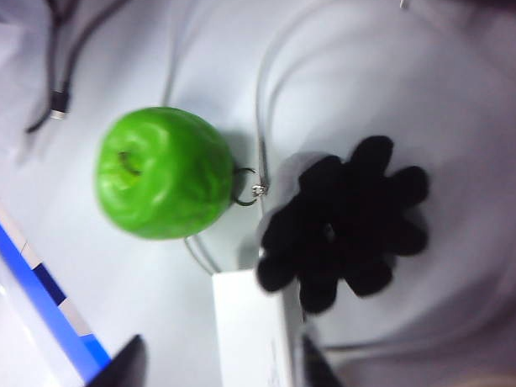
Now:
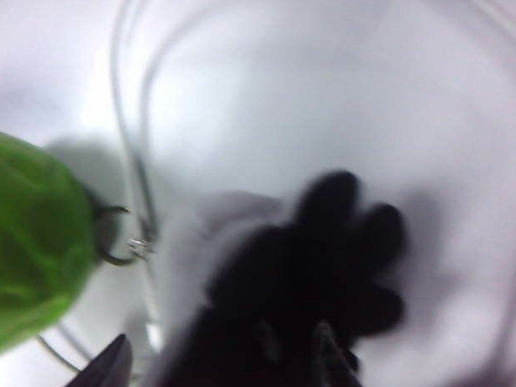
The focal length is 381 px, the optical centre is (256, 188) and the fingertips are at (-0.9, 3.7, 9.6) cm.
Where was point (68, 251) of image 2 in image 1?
[222, 181]
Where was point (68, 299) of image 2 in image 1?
[216, 211]
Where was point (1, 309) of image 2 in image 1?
[188, 198]
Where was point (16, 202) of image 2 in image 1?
[204, 146]
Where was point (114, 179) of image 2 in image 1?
[247, 152]
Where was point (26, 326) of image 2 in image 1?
[196, 215]
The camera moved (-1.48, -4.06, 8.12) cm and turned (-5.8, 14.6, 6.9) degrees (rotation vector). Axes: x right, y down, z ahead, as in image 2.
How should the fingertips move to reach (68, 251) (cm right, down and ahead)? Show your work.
Match in image 1: (222, 181)
Lens distortion: small
Without the rotation = (222, 181) rotated by (5.8, -14.6, -6.9) degrees = (116, 151)
Shift in y = 151 - 251 = -100 px
Pixels from centre = 151 - 188 = -37 px
Depth = (focal length · move down - pixels from centre · move ahead) / shift = (381 · (-4.06) - (-37) · 8.12) / (-100) = (-1546.86 - (-300.44)) / (-100) = -1246.42 / (-100) = 12.5 cm
Right of the camera = (x - centre x) · depth / focal length = (68 - 256) · 12.5 / 381 = -6.2 cm
Down from the camera = (y - centre y) · depth / focal length = (251 - 188) · 12.5 / 381 = 2.1 cm
From the fingertips = (right, down, depth) - fingertips = (-6.2, 2.1, 12.5) - (-0.9, 3.7, 9.6) = (-5.3, -1.6, 2.9) cm
Between the fingers? no
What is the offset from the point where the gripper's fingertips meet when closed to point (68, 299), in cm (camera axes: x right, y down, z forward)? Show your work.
Match in image 1: (216, 211)
Lens distortion: small
Without the rotation = (216, 211) rotated by (5.8, -14.6, -6.9) degrees = (114, 184)
Shift in y = 184 - 299 = -115 px
Pixels from centre = 184 - 188 = -4 px
Depth = (focal length · move down - pixels from centre · move ahead) / shift = (381 · (-4.06) - (-4) · 8.12) / (-115) = (-1546.86 - (-32.48)) / (-115) = -1514.38 / (-115) = 13.2 cm
Right of the camera = (x - centre x) · depth / focal length = (68 - 256) · 13.2 / 381 = -6.5 cm
Down from the camera = (y - centre y) · depth / focal length = (299 - 188) · 13.2 / 381 = 3.8 cm
From the fingertips = (right, down, depth) - fingertips = (-6.5, 3.8, 13.2) - (-0.9, 3.7, 9.6) = (-5.6, 0.1, 3.6) cm
Between the fingers? no
